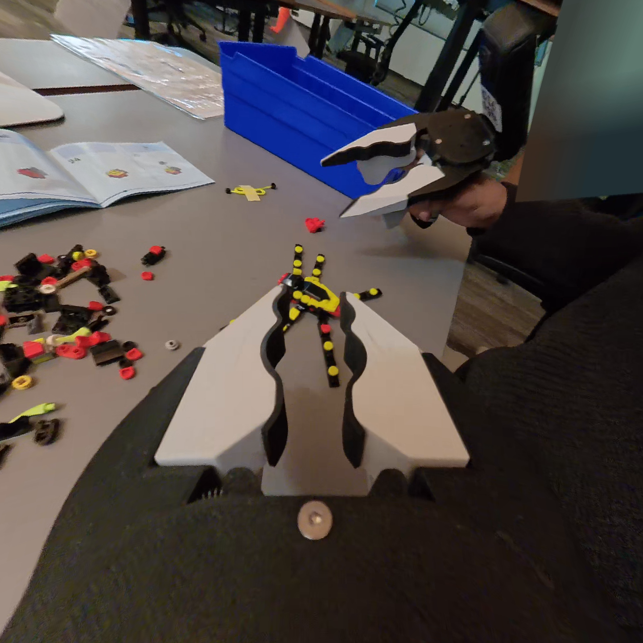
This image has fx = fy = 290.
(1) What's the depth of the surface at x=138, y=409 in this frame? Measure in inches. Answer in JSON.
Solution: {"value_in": 2.9}
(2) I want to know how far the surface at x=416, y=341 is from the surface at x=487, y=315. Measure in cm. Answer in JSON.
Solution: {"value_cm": 160.2}
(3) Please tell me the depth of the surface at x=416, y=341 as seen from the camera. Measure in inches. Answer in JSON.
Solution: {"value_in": 11.9}
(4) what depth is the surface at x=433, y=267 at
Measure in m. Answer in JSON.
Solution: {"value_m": 0.404}
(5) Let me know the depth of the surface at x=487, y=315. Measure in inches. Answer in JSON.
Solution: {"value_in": 65.4}
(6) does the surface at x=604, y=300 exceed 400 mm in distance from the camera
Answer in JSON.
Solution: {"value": false}
